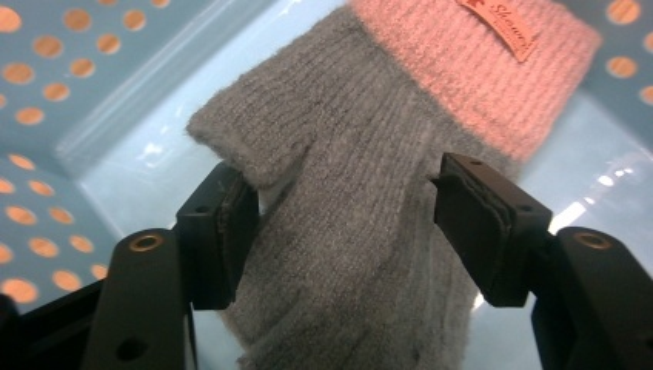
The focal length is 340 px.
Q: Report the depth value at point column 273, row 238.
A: Depth: 11 cm.
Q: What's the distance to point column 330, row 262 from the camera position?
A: Around 11 cm.
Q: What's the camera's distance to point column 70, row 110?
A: 16 cm from the camera.
